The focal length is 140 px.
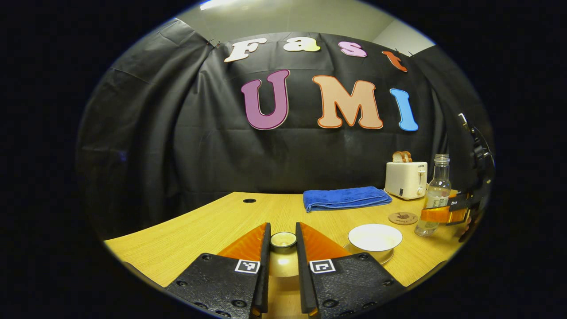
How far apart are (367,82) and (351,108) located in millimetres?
234

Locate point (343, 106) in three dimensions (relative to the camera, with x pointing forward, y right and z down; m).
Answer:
(0.569, 0.283, -0.292)

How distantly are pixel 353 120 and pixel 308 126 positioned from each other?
21.4cm

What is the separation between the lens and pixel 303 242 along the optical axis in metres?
0.102

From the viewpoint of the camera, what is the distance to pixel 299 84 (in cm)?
59.9

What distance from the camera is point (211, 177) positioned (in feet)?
2.159

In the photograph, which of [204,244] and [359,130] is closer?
[204,244]

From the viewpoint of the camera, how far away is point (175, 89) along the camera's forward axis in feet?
1.547

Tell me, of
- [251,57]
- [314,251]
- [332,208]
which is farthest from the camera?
[251,57]

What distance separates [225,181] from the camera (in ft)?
2.226

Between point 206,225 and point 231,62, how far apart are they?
1.024 m

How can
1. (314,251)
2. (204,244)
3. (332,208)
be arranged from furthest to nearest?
(332,208), (204,244), (314,251)

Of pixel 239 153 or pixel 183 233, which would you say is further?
pixel 239 153

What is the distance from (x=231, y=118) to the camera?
0.659m

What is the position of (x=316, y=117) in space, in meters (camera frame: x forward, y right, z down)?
(0.601, 0.152, -0.233)

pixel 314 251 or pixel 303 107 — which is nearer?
pixel 314 251

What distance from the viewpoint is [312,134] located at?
0.616 m

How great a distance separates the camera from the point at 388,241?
0.120 m

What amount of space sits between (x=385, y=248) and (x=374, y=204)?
1.158 ft

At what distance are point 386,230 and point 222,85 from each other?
94.3 cm

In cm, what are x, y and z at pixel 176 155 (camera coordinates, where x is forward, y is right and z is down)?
(54.4, -50.9, -3.9)

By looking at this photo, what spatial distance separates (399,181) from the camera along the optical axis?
0.413m

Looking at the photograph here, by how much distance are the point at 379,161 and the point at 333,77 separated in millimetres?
526
